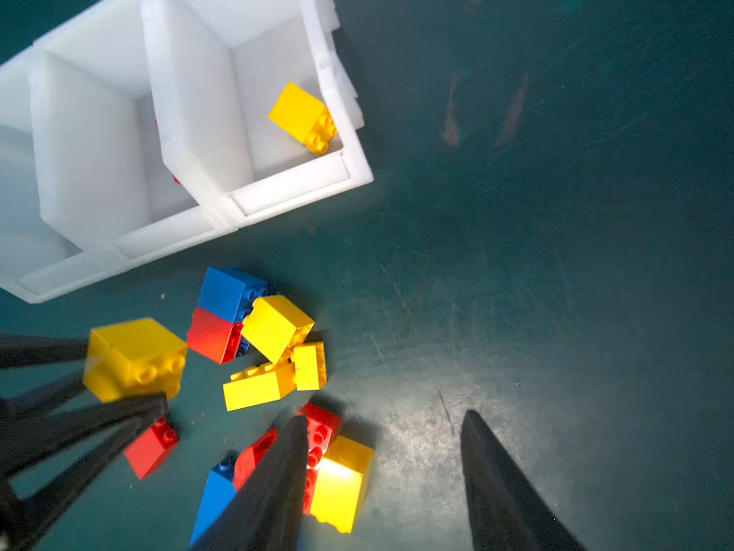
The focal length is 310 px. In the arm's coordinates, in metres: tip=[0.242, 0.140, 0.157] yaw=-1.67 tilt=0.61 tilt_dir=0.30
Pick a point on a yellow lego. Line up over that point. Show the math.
Yellow lego: at (300, 113)
Going straight down, the gripper lands at: (423, 346)
Offset right in the picture ≈ -0.089 m
Offset up in the picture ≈ 0.170 m
Picture right, in the arm's axes = (cos(yaw), sin(yaw)) = (cos(-1.67), sin(-1.67)) = (-0.099, -0.995)
Picture up, in the arm's axes = (-sin(yaw), cos(yaw)) = (0.995, -0.099)
Move = offset right × picture right + offset up × picture up = -0.089 × (-0.099, -0.995) + 0.170 × (0.995, -0.099) = (0.178, 0.072) m
Goal = tip + move = (0.242, 0.140) + (0.178, 0.072) = (0.420, 0.212) m
Distance to move = √(0.178² + 0.072²) = 0.192 m
Lined up before moving (within 0.02 m)? 0.192 ≥ 0.02, so no
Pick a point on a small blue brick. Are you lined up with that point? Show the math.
Small blue brick: at (230, 289)
Going straight down, the gripper lands at: (423, 346)
Offset right in the picture ≈ -0.153 m
Offset up in the picture ≈ 0.041 m
Picture right, in the arm's axes = (cos(yaw), sin(yaw)) = (cos(-1.67), sin(-1.67)) = (-0.099, -0.995)
Picture up, in the arm's axes = (-sin(yaw), cos(yaw)) = (0.995, -0.099)
Move = offset right × picture right + offset up × picture up = -0.153 × (-0.099, -0.995) + 0.041 × (0.995, -0.099) = (0.056, 0.148) m
Goal = tip + move = (0.242, 0.140) + (0.056, 0.148) = (0.298, 0.288) m
Distance to move = √(0.056² + 0.148²) = 0.158 m
Lined up (within 0.02 m)? 0.158 ≥ 0.02, so no
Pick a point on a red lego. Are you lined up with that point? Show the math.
Red lego: at (153, 446)
Going straight down, the gripper lands at: (423, 346)
Offset right in the picture ≈ -0.239 m
Offset up in the picture ≈ -0.090 m
Picture right, in the arm's axes = (cos(yaw), sin(yaw)) = (cos(-1.67), sin(-1.67)) = (-0.099, -0.995)
Picture up, in the arm's axes = (-sin(yaw), cos(yaw)) = (0.995, -0.099)
Move = offset right × picture right + offset up × picture up = -0.239 × (-0.099, -0.995) + (-0.090) × (0.995, -0.099) = (-0.066, 0.247) m
Goal = tip + move = (0.242, 0.140) + (-0.066, 0.247) = (0.176, 0.387) m
Distance to move = √((-0.066)² + 0.247²) = 0.256 m
Lined up (within 0.02 m)? 0.256 ≥ 0.02, so no
